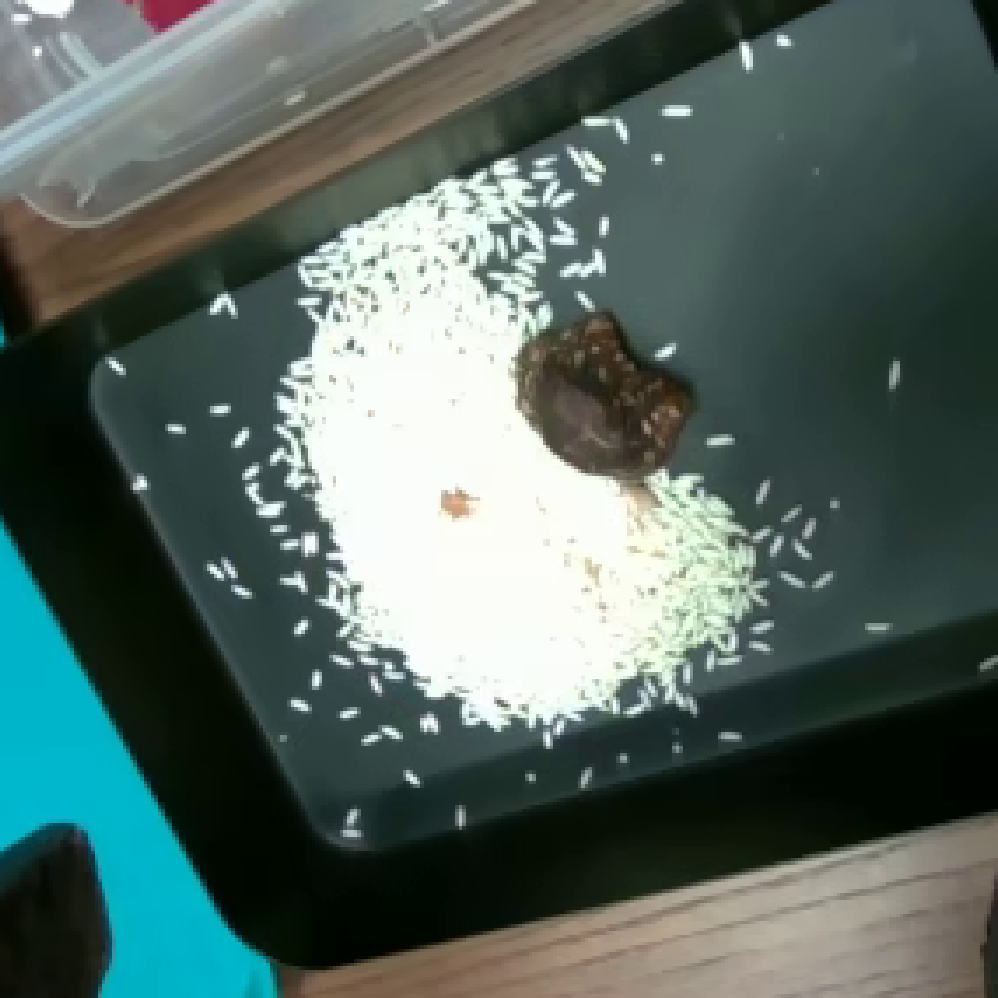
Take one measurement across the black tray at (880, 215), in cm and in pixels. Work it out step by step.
True span ≈ 19.2 cm
Edges: (481, 108), (734, 868)
Span in the image = √((734 − 481)² + (868 − 108)²) = 801 px
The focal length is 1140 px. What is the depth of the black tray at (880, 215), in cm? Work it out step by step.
Depth = focal length × true span ÷ span in the image = 1140 × 19.2 ÷ 801 = 27.3 cm
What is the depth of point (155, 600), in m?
0.325
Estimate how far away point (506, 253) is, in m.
0.279
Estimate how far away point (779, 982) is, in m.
0.327
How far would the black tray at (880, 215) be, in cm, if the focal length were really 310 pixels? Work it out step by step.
Depth = focal length × true span ÷ span in the image = 310 × 19.2 ÷ 801 = 7.4 cm
